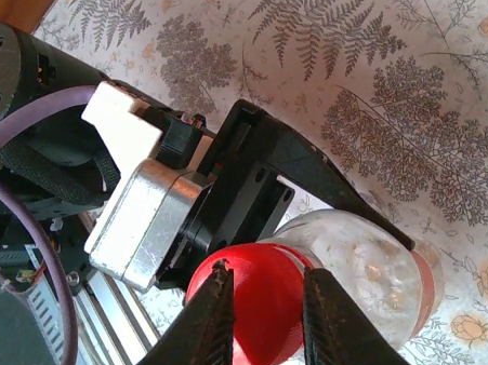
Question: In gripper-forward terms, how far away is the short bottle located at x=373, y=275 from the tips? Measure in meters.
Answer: 0.056

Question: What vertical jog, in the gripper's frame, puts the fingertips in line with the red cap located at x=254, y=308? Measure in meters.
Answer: 0.006 down

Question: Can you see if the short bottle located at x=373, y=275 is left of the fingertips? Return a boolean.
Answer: false

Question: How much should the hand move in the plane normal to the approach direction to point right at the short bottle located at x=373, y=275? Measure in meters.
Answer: 0.043 to the right; 0.049 down

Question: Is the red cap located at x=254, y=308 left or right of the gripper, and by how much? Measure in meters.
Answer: 0.004 to the left

